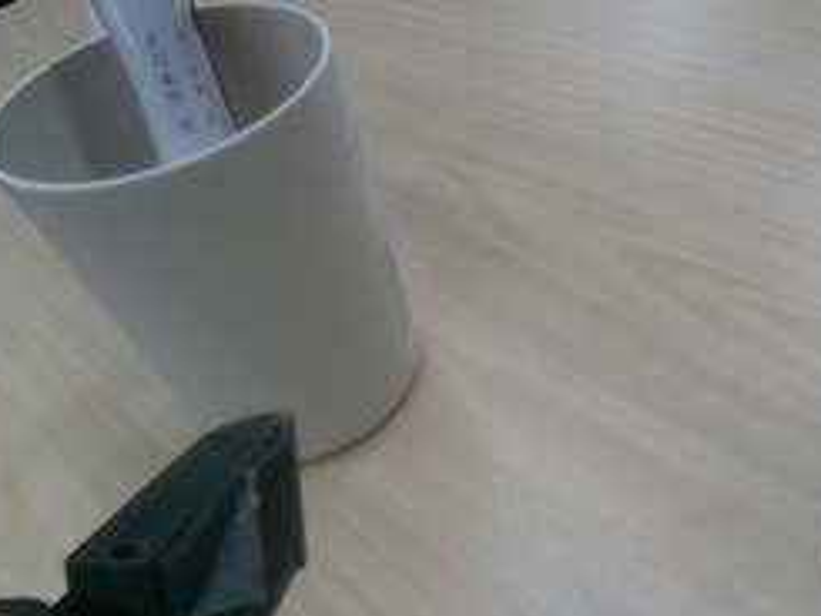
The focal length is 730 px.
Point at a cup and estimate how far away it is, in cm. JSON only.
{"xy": [212, 252], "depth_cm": 14.9}
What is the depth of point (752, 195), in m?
0.25
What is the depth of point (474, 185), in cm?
28.3
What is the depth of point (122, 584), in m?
0.06
